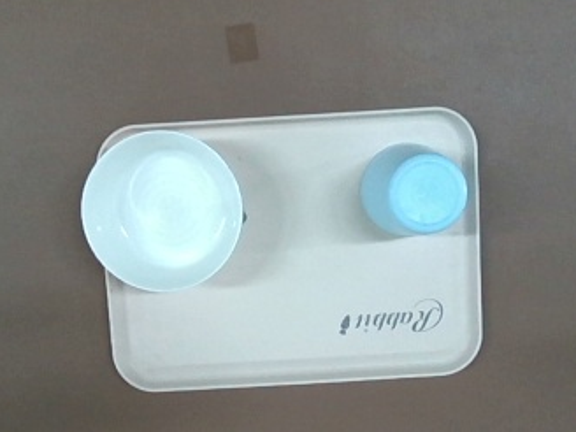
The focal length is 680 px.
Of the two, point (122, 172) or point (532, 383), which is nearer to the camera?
point (122, 172)

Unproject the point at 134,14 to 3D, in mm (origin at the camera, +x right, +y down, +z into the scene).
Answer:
(-124, -161, 550)

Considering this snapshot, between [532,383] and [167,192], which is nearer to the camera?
[167,192]

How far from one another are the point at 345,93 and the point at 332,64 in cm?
2.6

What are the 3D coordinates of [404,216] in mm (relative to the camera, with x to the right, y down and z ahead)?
(80, 1, 475)

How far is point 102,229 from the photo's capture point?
0.509 meters

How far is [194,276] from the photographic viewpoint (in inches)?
20.50

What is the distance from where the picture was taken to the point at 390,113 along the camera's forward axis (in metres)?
0.557

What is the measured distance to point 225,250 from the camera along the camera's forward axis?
1.713ft

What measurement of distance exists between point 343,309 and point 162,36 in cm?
26.8

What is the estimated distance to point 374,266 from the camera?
0.565 meters

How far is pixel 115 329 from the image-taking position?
22.12 inches

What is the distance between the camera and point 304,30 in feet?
1.818

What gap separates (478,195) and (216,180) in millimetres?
215

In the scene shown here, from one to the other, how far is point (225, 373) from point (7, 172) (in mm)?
245

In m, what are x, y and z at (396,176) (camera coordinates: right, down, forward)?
(0.074, -0.027, 0.471)

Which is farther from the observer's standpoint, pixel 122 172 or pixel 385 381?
pixel 385 381

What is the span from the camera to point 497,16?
1.827ft

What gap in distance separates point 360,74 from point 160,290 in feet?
0.771

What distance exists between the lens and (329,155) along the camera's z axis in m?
0.559

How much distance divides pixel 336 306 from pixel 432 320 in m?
0.082
